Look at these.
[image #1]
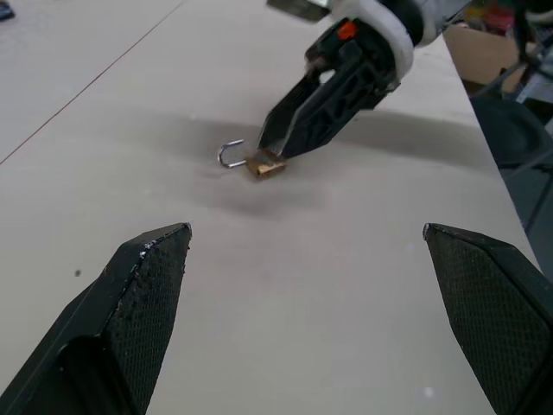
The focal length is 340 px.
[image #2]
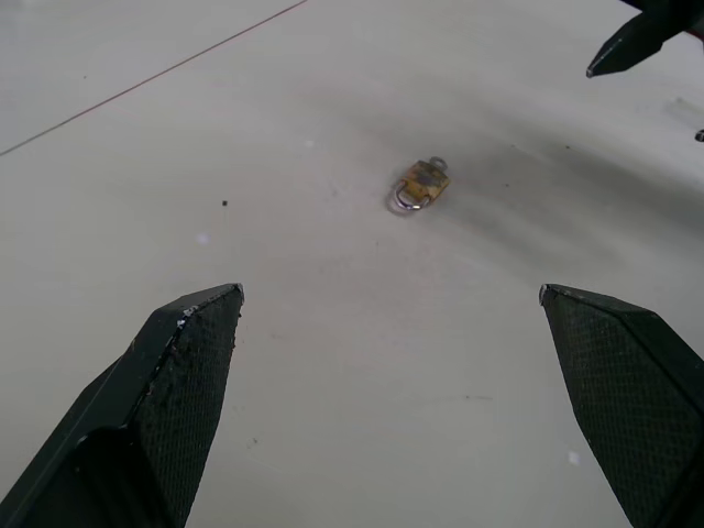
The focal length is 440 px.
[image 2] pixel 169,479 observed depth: 2.5 in
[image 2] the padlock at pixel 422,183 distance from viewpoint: 9.7 in
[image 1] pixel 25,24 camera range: 13.7 in
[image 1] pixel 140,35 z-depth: 14.7 in
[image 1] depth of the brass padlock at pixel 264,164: 9.8 in
